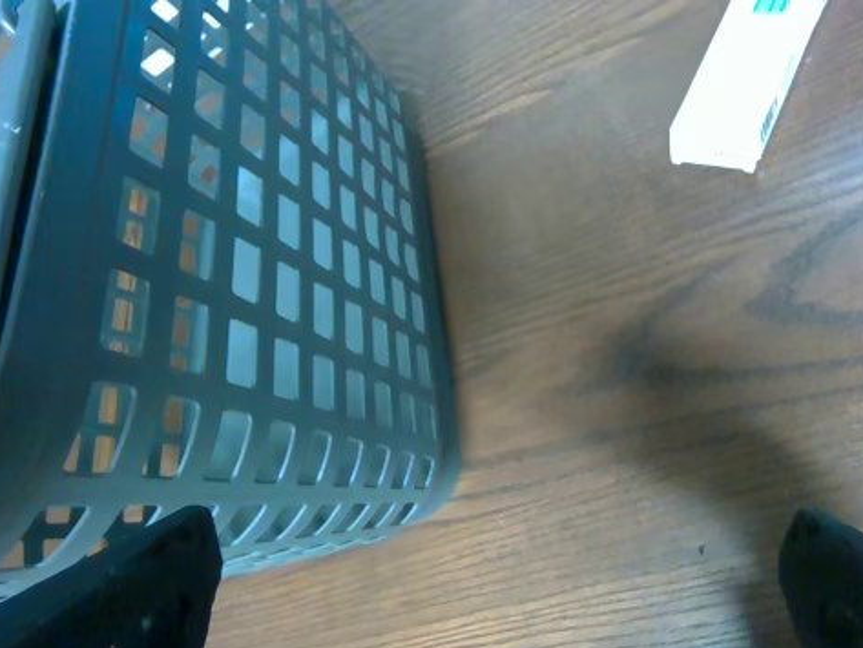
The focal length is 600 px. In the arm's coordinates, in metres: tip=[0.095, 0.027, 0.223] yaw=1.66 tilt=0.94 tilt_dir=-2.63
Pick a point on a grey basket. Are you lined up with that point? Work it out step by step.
Grey basket: at (205, 362)
Where the gripper would land if it went straight down: (726, 551)
Offset right in the image ≈ -0.124 m
Offset up in the image ≈ 0.055 m
Image right, in the arm's axes = (cos(yaw), sin(yaw)) = (cos(1.66), sin(1.66)) = (-0.089, 0.996)
Image up, in the arm's axes = (-sin(yaw), cos(yaw)) = (-0.996, -0.089)
Move = offset right × image right + offset up × image up = -0.124 × (-0.089, 0.996) + 0.055 × (-0.996, -0.089) = (-0.044, -0.128) m
New position = tip + move = (0.095, 0.027) + (-0.044, -0.128) = (0.051, -0.101) m
Distance to move = √((-0.044)² + (-0.128)²) = 0.135 m
Lined up (within 0.02 m)? 0.135 ≥ 0.02, so no
